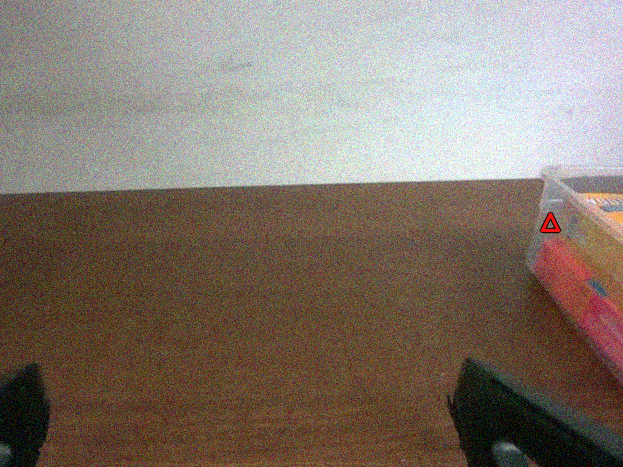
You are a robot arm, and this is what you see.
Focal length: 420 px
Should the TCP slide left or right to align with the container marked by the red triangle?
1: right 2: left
1

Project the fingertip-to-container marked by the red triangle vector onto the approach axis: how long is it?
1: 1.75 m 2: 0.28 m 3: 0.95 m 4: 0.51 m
2

